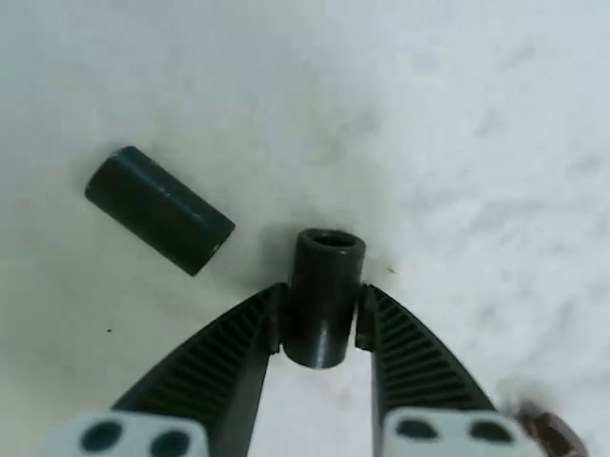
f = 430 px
The length of the black sleeve is about 40 millimeters.
Measured across, the black sleeve comes to 19 millimeters.
